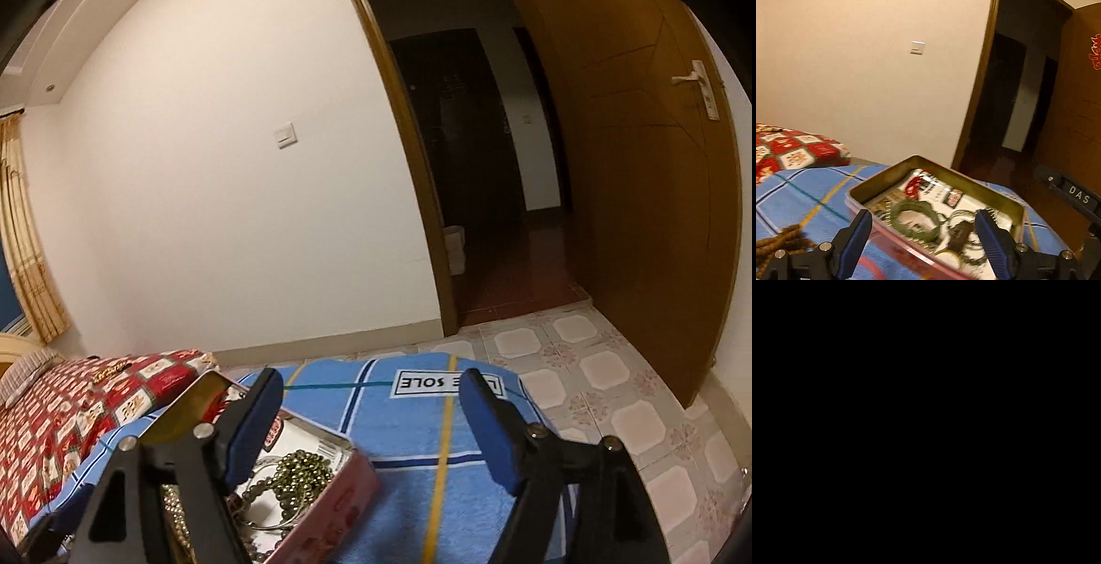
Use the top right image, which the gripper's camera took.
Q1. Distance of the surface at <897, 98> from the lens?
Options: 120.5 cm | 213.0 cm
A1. 120.5 cm

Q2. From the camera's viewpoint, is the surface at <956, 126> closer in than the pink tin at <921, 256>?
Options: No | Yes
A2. No

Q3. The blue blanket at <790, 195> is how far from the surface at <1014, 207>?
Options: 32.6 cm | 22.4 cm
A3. 32.6 cm

